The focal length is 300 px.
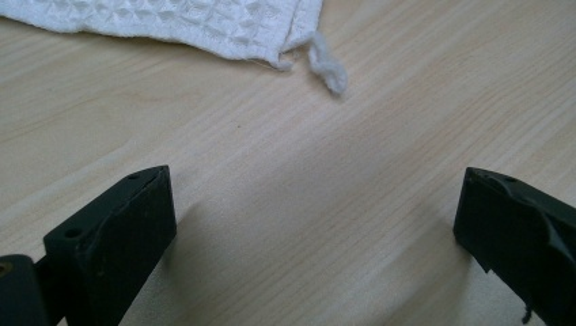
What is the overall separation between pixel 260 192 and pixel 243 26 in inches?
3.04

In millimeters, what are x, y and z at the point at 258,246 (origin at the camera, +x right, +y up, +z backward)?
(-10, -27, -97)

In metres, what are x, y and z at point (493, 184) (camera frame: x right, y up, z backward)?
(0.051, -0.005, -0.073)

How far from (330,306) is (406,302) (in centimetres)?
2.3

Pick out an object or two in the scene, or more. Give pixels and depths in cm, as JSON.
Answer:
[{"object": "pale wooden table", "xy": [381, 169], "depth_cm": 10.8}]

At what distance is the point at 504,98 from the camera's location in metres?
0.120

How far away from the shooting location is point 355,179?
0.106 meters

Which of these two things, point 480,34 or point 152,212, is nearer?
point 152,212

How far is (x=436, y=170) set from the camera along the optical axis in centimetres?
10.7

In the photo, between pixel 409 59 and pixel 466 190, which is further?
pixel 409 59

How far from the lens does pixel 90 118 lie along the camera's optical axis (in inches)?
4.72

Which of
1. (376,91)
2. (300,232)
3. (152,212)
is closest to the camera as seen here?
(152,212)

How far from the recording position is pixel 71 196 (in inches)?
4.16

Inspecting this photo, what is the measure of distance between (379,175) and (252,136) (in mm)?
50

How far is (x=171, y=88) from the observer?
12.6 cm

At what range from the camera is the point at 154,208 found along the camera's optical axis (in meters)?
0.077

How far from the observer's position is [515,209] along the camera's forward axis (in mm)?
67

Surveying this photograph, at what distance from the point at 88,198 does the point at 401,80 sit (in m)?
0.130
